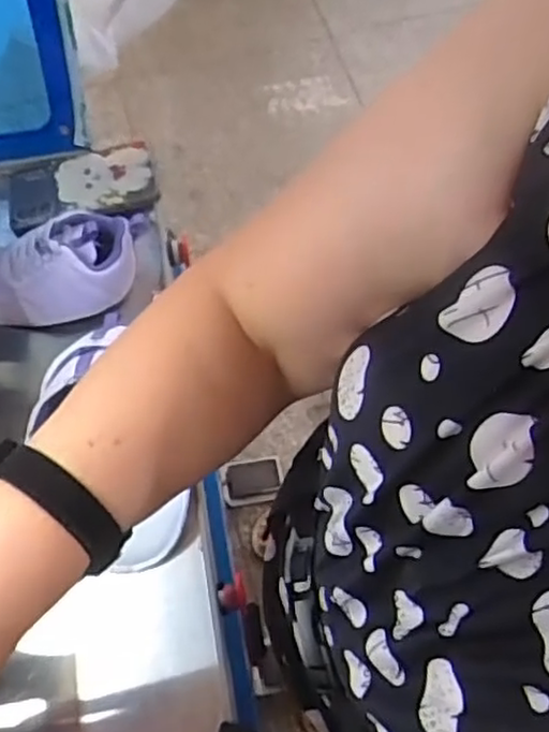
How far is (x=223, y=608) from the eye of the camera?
0.65 metres

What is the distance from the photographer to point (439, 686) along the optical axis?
29.5 centimetres

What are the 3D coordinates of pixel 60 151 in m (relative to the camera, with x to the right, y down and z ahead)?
(-0.242, -0.242, 0.832)

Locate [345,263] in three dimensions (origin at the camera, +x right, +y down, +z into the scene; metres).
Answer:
(0.032, -0.047, 0.335)

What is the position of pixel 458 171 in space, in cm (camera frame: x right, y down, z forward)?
(7.0, -7.4, 27.9)

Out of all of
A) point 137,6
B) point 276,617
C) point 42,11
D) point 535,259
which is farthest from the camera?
point 137,6

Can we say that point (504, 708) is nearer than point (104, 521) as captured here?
Yes

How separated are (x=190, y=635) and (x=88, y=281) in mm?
440

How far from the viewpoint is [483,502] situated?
263 millimetres

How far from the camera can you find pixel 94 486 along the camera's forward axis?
0.35 meters

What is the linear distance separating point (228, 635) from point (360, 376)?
0.41 metres

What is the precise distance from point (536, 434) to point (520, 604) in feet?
0.21

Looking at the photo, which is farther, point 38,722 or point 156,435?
point 38,722

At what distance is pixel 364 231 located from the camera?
324 millimetres

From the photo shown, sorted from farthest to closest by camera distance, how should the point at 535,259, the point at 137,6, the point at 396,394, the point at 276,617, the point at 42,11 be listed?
the point at 137,6, the point at 42,11, the point at 276,617, the point at 396,394, the point at 535,259

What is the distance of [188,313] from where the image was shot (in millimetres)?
378

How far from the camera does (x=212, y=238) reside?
1860 mm

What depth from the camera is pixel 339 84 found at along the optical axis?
6.439ft

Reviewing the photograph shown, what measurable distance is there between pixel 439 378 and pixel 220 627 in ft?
1.47

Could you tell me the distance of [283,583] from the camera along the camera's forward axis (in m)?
0.46

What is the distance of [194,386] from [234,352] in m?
0.03

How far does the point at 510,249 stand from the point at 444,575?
0.422 ft

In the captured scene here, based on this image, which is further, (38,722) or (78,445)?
(38,722)
